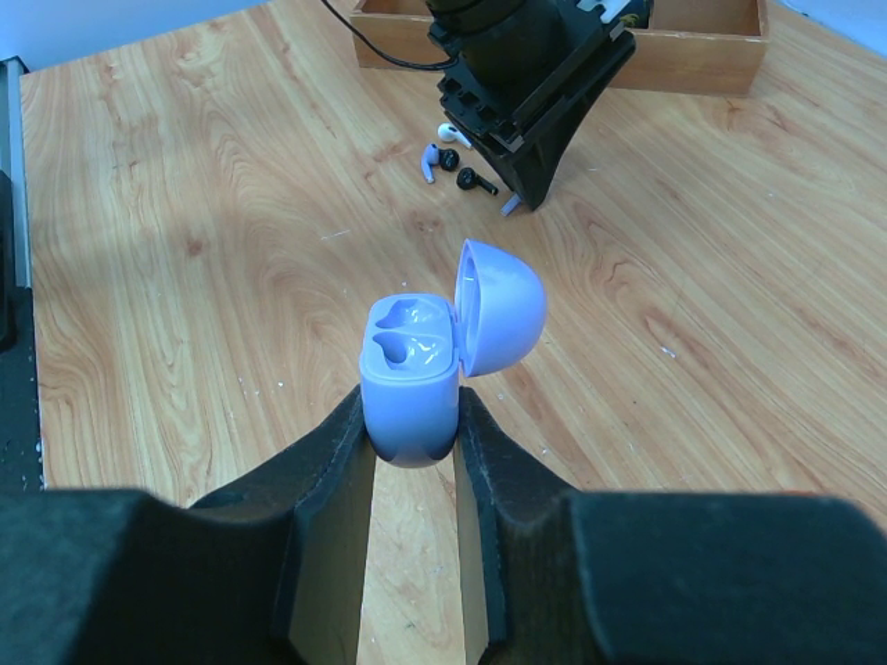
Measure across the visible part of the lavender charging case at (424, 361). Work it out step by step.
True size ≈ 4.7 cm
Edges: (368, 431), (510, 255)
Size in the image = sqrt((510 - 368)^2 + (431 - 255)^2) = 226 px
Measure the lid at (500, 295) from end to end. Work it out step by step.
True size ≈ 2.5 cm
Edges: (500, 250), (500, 369)
Size in the image = 369 - 250 = 119 px
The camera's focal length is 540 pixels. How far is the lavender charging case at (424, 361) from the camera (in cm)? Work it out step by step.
Distance = focal length * true size / size in the image = 540 * 4.7 / 226 = 11.2 cm
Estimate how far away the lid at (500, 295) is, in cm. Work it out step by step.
Distance = focal length * true size / size in the image = 540 * 2.5 / 119 = 11.3 cm
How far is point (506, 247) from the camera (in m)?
0.372
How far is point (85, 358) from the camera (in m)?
0.344
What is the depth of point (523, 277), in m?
0.108
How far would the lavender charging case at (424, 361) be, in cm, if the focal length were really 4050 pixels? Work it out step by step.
Distance = focal length * true size / size in the image = 4050 * 4.7 / 226 = 84.2 cm
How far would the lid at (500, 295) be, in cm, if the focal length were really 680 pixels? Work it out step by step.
Distance = focal length * true size / size in the image = 680 * 2.5 / 119 = 14.3 cm
